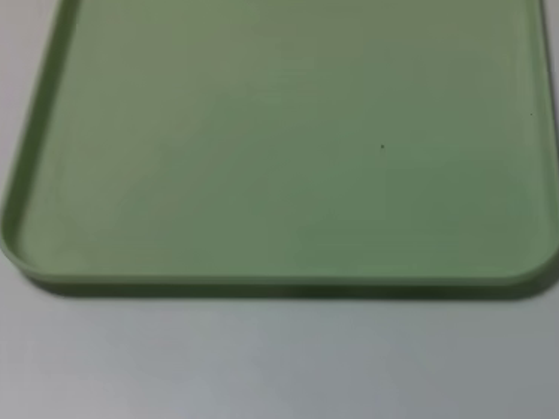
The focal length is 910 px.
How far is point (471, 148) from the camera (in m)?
0.442
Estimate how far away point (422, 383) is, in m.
0.380
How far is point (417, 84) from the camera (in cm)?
46.5
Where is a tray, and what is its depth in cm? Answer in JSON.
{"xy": [289, 109], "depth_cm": 46.0}
